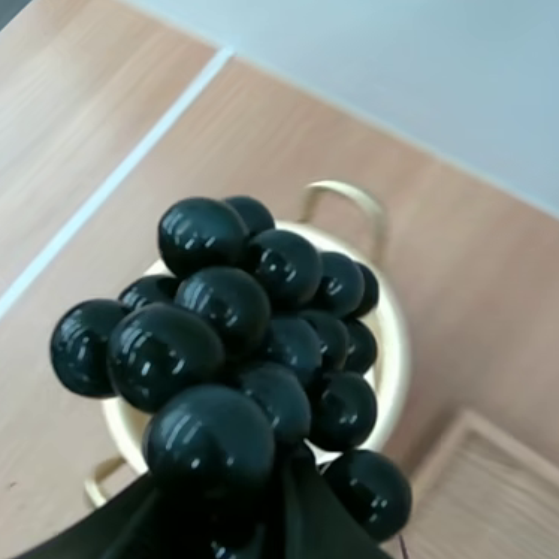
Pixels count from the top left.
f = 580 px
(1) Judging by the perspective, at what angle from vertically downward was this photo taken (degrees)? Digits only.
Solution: 28
